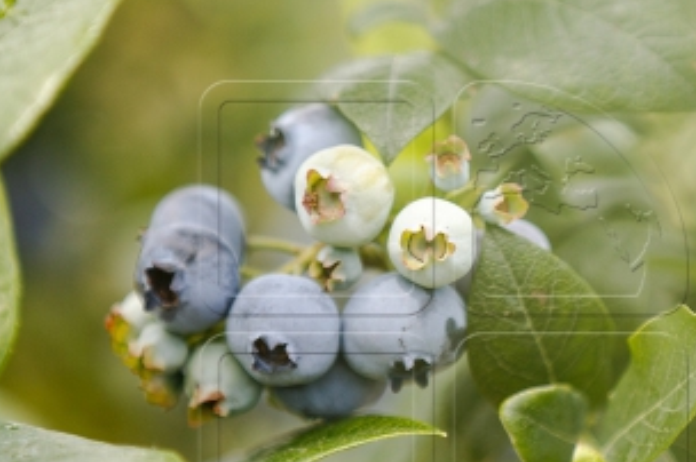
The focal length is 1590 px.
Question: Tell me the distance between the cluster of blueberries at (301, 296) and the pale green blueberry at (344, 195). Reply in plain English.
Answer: My estimate is 1.3 centimeters.

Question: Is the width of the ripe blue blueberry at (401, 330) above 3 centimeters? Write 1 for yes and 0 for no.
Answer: 0

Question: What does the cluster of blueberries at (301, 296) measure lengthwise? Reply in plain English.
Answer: Best guess, 5.0 centimeters.

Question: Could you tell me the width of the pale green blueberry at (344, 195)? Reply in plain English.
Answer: 1.1 centimeters

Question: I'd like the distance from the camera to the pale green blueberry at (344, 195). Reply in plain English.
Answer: Maybe 17.9 centimeters.

